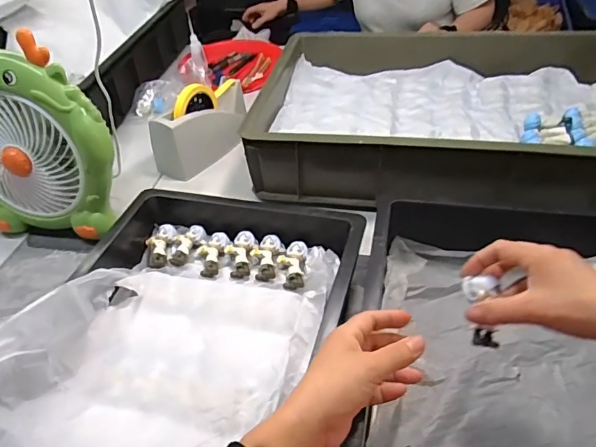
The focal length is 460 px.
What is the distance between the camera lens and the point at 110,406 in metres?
0.42

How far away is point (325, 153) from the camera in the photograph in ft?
2.20

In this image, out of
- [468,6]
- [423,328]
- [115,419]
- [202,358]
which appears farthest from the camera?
[468,6]

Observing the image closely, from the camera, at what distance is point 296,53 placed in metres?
0.91

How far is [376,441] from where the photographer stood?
1.332 feet

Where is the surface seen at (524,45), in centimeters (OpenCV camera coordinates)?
(36.7, -28.4, 82.8)

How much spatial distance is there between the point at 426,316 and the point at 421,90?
0.46 meters

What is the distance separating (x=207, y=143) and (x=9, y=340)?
0.48 meters

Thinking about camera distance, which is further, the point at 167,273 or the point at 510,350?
the point at 167,273

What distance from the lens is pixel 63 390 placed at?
0.42m

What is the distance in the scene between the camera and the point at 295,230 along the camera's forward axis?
0.61 meters

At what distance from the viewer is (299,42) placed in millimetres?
907

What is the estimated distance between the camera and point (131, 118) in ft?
3.09

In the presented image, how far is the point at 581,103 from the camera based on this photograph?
763mm

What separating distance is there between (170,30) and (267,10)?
0.40 metres

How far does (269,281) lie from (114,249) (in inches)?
8.04

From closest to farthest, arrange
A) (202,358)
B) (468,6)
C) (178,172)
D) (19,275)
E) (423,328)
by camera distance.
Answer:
(202,358) → (423,328) → (19,275) → (178,172) → (468,6)

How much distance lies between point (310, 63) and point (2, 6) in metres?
0.69

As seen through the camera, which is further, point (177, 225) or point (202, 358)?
point (177, 225)

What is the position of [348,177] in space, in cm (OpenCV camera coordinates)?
(7.1, -6.2, 69.2)

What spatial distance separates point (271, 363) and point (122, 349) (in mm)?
161

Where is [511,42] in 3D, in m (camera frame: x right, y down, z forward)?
(0.348, -0.291, 0.834)

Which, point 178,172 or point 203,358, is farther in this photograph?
point 178,172
